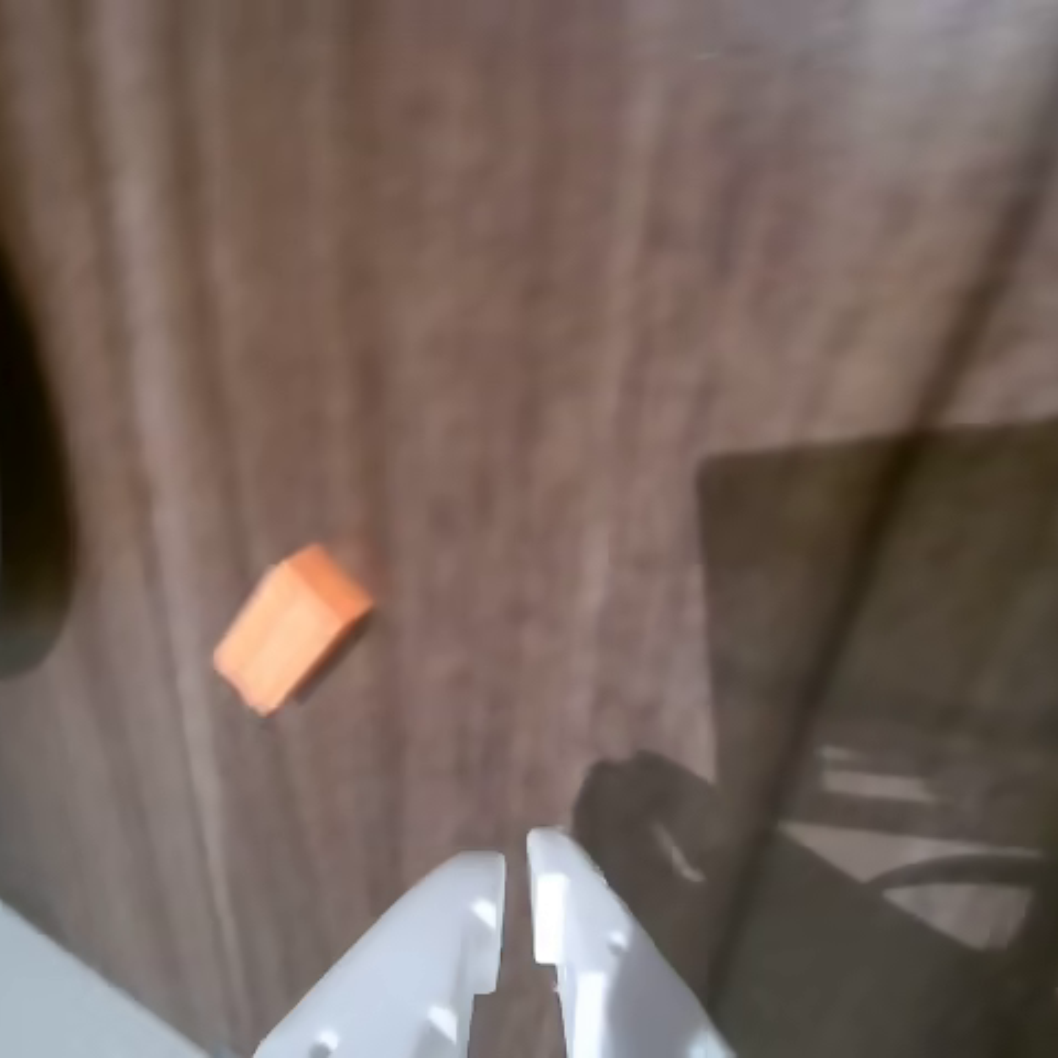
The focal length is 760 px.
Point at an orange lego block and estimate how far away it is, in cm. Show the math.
Position in the image: (303, 611)
Endpoints: (254, 593), (321, 660)
Apparent span = sqrt((321 - 254)^2 + (660 - 593)^2) = 95 px
True span ≈ 1.9 cm
Depth = focal length * true span / apparent span = 760 * 1.9 / 95 = 15.2 cm
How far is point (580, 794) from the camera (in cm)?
14.0
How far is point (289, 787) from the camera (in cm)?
18.9
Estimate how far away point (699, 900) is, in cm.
13.4
